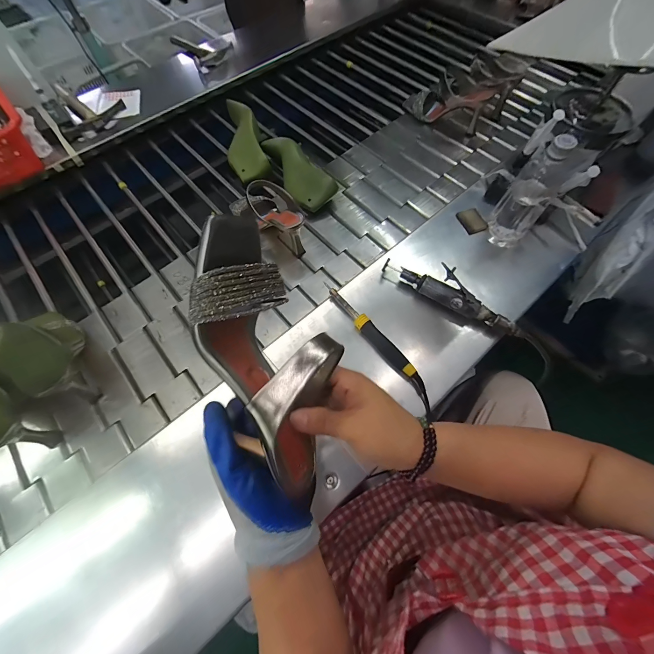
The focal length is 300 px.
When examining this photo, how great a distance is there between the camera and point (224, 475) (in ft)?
0.769

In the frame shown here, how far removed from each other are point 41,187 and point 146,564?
2.937ft

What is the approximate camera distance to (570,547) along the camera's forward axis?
0.723 ft

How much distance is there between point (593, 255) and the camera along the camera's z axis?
2.510 feet

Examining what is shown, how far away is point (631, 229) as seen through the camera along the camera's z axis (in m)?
0.701

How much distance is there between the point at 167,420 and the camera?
0.489 m

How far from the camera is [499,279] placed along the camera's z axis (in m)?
0.535

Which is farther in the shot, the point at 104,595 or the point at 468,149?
the point at 468,149

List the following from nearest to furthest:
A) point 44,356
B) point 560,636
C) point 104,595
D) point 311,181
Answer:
point 560,636 → point 104,595 → point 44,356 → point 311,181

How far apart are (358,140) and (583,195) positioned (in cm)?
54.7

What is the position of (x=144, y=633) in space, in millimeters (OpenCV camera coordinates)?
(-237, 397, 385)

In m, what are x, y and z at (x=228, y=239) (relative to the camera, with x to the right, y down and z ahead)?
(-0.079, -0.070, 0.238)

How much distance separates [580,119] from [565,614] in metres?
0.765

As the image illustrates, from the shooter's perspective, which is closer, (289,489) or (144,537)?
(289,489)

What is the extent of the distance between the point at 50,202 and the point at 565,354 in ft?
5.668

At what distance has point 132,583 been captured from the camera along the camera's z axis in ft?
1.307

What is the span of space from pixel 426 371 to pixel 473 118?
27.76 inches

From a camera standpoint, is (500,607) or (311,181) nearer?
(500,607)

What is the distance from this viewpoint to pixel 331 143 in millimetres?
835

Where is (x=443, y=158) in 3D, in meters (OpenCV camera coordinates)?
(0.290, -0.420, 0.737)

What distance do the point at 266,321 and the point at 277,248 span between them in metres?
0.210

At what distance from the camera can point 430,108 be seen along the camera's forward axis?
808mm

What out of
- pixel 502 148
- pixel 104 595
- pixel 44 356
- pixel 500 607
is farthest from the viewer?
pixel 502 148
